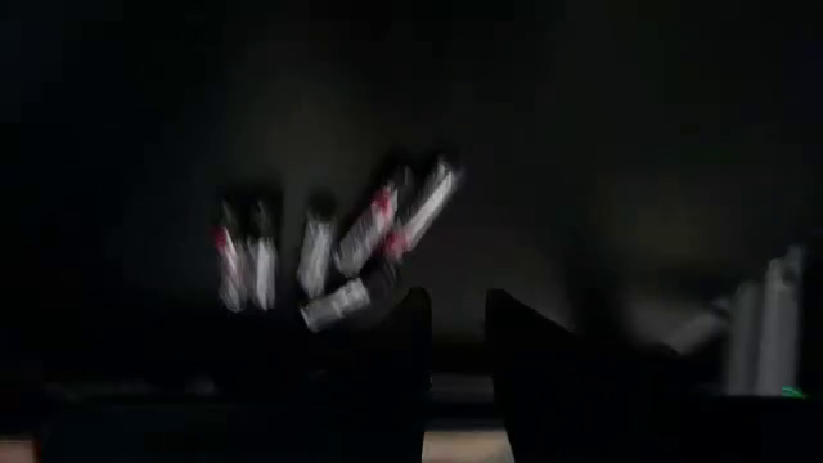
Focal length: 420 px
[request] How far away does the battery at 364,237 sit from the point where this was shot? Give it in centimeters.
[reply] About 14.6 cm.
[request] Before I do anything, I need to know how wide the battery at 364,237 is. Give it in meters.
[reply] About 0.011 m.
